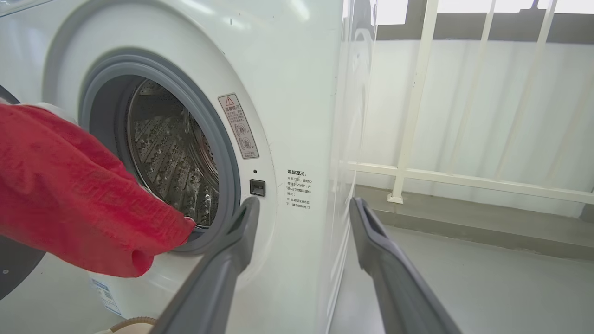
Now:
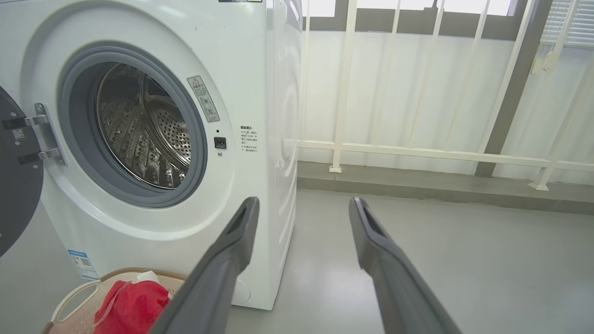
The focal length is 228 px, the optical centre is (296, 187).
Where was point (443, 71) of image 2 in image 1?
[547, 87]
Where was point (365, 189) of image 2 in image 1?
[434, 228]
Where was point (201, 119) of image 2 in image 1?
[234, 154]
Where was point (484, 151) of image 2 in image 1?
out of view
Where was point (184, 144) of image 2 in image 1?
hidden
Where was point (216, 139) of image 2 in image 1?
[252, 182]
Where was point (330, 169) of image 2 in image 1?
[389, 198]
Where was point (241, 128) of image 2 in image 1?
[288, 172]
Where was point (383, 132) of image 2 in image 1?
[459, 158]
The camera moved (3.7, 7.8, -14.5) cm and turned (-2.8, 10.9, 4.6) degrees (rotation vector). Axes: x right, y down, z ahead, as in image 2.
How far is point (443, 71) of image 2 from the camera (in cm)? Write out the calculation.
Same point in image 1: (547, 87)
Lens distortion: too large to triangulate
Depth by eye ≈ 117.8 cm
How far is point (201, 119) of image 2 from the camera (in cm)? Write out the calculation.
Same point in image 1: (234, 154)
Lens distortion: small
Corrected for the turn = (234, 154) rotated by (2.8, -10.9, -4.6) degrees = (180, 147)
Disparity in y = 147 − 119 = 28 px
Pixels from centre = 147 − 187 = -40 px
Depth = (focal length × move down − pixels from centre × move ahead) ÷ disparity = (228 × 7.8 − (-40) × (-14.5)) ÷ 28 = (1778.4 − 580) ÷ 28 = 1198.4 ÷ 28 = 42.8 cm
